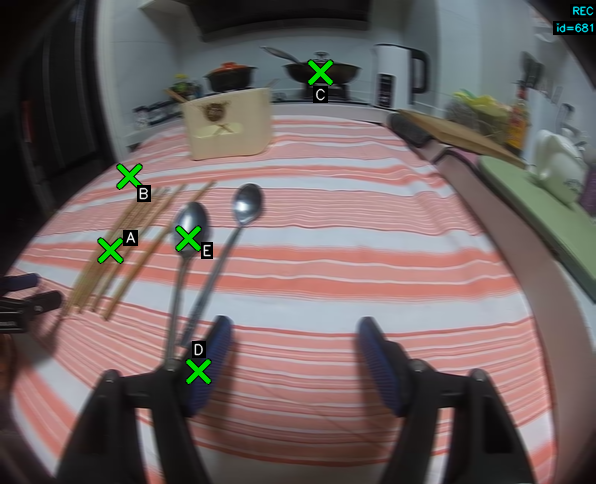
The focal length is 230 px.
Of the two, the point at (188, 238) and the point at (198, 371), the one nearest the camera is the point at (198, 371).
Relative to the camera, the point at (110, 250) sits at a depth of 0.20 meters.
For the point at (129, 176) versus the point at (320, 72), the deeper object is the point at (320, 72).
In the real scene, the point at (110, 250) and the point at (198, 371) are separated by 0.23 meters, point to point.
